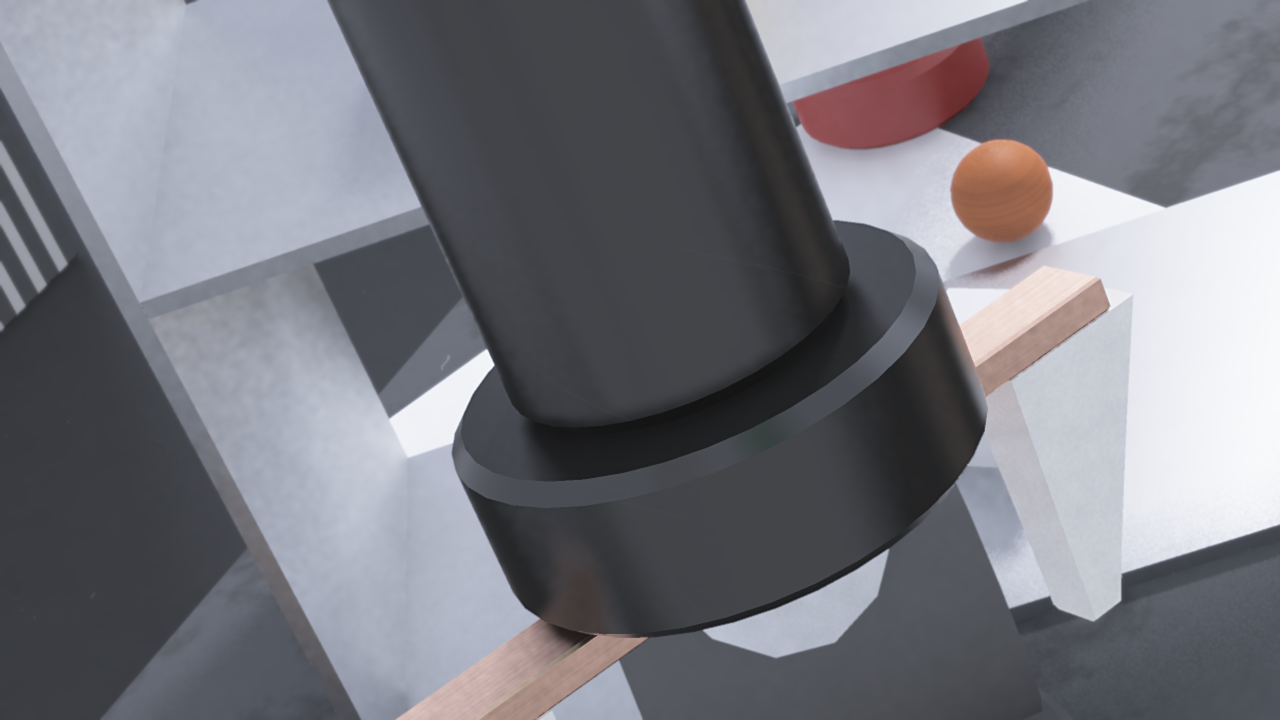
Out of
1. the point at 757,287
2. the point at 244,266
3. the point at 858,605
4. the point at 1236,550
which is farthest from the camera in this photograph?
the point at 1236,550

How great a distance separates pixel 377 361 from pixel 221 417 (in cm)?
190.0

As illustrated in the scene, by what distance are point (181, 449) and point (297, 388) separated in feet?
5.932

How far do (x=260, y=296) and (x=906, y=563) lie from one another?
0.344 meters

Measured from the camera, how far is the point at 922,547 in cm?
87.6

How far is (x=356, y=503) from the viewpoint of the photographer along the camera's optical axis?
116.8 centimetres

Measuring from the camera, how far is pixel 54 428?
3.034 m

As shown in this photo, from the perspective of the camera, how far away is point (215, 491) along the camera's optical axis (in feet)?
9.296

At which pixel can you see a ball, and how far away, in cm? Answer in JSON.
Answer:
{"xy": [1001, 191], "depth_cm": 123.7}

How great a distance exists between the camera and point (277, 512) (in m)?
1.056

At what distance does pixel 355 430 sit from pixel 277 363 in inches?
3.57

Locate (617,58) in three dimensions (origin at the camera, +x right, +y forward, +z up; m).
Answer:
(-0.003, 0.386, 0.038)

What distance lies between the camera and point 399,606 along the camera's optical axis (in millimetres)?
1182

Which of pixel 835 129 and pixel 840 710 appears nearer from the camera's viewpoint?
pixel 840 710

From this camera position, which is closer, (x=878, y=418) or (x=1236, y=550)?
(x=878, y=418)

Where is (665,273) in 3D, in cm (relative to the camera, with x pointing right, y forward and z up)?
(0.3, 39.7, 1.1)

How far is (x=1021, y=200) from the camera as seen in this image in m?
1.239

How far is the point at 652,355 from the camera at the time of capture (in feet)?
1.316
